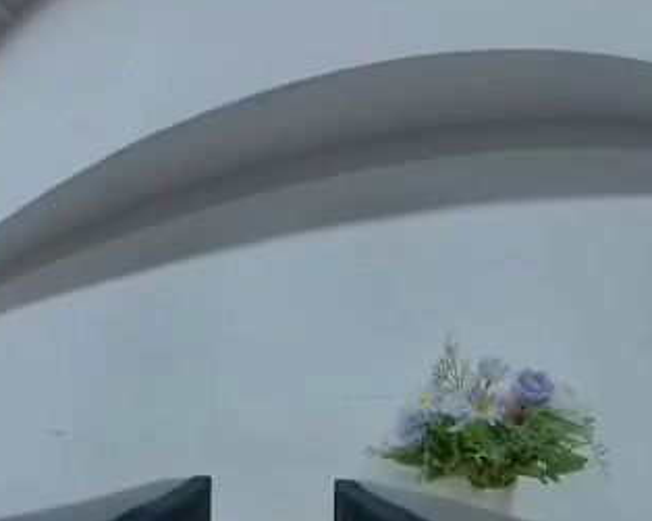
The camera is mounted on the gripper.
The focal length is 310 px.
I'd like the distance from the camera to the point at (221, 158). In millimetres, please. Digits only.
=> 556
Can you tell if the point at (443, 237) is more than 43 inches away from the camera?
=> No.
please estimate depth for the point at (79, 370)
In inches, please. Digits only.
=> 21
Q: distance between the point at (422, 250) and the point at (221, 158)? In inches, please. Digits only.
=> 15
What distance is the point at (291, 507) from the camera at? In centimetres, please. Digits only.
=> 40
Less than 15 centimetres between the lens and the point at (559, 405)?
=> No.
